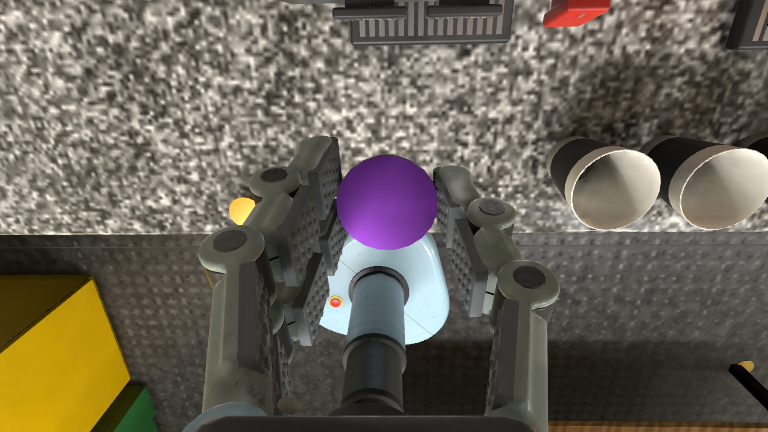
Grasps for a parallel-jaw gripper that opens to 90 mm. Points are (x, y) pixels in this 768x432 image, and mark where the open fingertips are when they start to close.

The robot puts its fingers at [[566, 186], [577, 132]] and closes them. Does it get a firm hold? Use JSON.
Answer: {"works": false, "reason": "finger_hits_object"}

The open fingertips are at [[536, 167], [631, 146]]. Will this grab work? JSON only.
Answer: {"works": false, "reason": "blocked"}

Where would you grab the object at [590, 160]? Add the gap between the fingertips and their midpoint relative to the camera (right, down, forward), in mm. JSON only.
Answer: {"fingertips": [[542, 195], [609, 127]], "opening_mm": 82, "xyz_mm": [178, -50, 369]}

